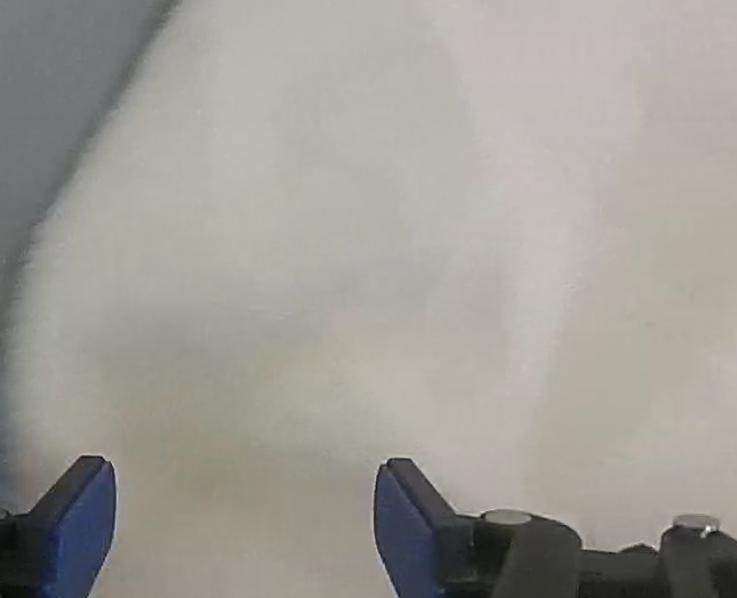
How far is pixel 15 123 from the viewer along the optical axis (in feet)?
0.724

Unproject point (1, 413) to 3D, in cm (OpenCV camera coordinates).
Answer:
(-9.0, 2.9, 19.7)

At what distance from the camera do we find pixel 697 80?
1.277ft

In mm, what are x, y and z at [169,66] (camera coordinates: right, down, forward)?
(-59, -70, 246)

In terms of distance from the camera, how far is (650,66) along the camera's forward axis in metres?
0.370

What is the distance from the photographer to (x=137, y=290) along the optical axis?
0.217 meters

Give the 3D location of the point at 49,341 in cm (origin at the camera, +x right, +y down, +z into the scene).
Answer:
(-8.0, 1.1, 20.5)

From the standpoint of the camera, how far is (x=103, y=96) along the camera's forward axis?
0.782ft

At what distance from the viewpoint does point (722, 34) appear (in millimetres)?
424

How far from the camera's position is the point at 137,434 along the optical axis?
0.682ft

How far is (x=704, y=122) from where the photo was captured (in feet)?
1.241

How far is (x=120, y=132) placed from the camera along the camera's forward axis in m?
0.233
